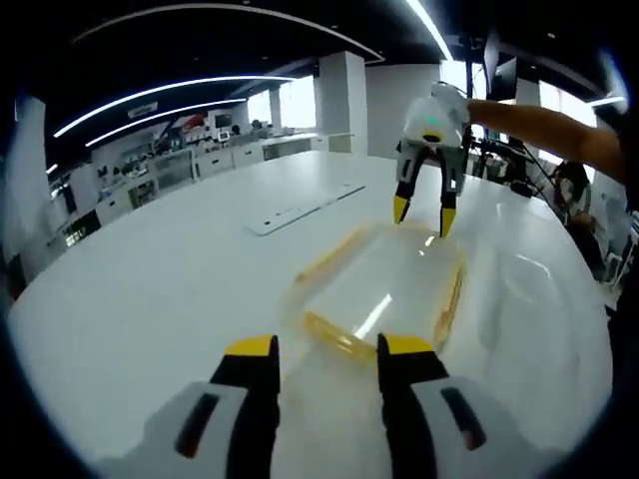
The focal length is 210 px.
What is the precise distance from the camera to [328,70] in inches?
137.20

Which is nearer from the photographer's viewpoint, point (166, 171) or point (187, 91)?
point (166, 171)

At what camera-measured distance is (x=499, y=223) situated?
302 millimetres

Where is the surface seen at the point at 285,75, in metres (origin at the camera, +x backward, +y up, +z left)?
(-4.312, 4.365, 1.041)

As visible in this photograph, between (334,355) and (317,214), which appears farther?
(317,214)

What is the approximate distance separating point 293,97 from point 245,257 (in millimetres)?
6201

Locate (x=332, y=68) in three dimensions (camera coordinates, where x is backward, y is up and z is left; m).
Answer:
(-3.414, 3.643, -0.192)

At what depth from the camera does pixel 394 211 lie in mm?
292

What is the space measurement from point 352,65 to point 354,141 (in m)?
1.806

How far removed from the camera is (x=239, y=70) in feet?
11.283

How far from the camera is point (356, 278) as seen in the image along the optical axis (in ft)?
0.703

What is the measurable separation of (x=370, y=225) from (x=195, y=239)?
289 millimetres

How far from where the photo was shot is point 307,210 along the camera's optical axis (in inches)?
14.72

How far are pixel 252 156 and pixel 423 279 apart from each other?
2437mm

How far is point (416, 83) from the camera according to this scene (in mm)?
3491

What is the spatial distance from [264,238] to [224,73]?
5344mm

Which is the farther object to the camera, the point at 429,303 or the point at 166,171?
the point at 166,171

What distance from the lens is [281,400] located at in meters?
0.108

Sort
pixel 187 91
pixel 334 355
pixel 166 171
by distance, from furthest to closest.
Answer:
pixel 187 91, pixel 166 171, pixel 334 355

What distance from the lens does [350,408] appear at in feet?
0.335

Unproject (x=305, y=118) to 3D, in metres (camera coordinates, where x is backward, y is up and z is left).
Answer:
(-5.006, 3.245, 0.511)

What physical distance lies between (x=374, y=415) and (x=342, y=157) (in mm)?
909

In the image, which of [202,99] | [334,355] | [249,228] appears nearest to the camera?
[334,355]
